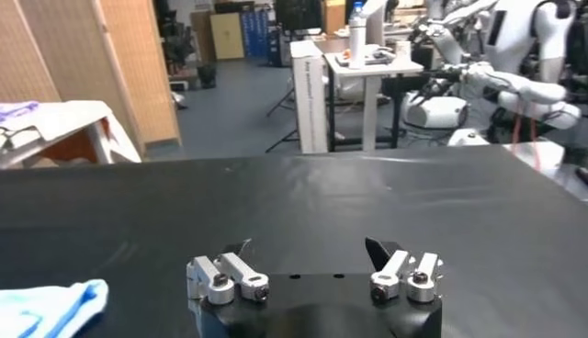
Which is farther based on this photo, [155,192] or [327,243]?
[155,192]

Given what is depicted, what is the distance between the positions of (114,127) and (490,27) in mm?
1910

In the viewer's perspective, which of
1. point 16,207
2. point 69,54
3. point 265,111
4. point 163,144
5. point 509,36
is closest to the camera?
point 16,207

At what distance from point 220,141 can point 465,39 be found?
7.427 ft

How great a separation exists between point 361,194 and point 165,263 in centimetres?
28.6

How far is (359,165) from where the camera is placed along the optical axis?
0.54 m

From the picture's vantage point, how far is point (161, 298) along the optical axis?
31.8 centimetres

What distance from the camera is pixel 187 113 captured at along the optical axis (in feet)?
12.13

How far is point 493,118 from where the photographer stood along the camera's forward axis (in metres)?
1.87

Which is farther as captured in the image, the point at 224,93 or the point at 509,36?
the point at 224,93

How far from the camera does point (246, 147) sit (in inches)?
104.66

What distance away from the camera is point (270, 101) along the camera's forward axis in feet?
12.79

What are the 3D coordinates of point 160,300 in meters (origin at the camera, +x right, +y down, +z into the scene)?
(-0.143, 0.134, 0.316)

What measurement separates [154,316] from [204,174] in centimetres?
29.0

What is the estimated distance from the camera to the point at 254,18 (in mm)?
6874

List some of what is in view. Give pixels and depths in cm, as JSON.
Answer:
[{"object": "shirt", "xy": [50, 308], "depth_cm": 28.1}]

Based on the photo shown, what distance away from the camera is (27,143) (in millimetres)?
839

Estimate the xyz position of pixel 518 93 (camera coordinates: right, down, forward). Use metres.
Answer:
(1.021, -0.369, 1.372)
